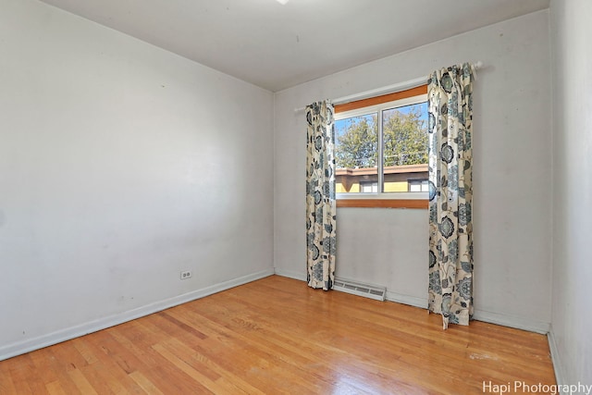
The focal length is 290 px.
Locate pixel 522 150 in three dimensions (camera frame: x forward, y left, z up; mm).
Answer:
(2271, -1793, 374)

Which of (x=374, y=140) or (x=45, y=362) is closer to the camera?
(x=45, y=362)

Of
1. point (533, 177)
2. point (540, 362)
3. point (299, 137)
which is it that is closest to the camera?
point (540, 362)

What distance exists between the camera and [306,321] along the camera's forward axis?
2.48 metres

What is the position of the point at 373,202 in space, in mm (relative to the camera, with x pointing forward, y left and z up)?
(3096, -834, -50)

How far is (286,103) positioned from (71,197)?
261 cm

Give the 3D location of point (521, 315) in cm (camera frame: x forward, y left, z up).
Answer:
(228, -179, -94)

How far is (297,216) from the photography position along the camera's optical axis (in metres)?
3.74

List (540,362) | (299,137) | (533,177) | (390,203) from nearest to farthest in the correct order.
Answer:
(540,362)
(533,177)
(390,203)
(299,137)

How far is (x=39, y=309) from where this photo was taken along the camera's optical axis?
208 cm

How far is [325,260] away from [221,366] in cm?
171

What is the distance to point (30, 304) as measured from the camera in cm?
204

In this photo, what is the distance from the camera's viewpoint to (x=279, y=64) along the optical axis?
10.2 feet

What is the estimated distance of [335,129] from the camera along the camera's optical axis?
133 inches

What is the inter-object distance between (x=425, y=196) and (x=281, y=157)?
1907 millimetres

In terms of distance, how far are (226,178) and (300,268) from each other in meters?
1.49

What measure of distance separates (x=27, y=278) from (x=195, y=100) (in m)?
2.10

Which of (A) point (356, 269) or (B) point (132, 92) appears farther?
(A) point (356, 269)

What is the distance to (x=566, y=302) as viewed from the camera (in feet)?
5.17

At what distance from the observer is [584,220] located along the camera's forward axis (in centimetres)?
120

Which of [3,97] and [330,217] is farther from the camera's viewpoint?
[330,217]

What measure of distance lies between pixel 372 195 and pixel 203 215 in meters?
1.86

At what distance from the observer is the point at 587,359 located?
109 centimetres
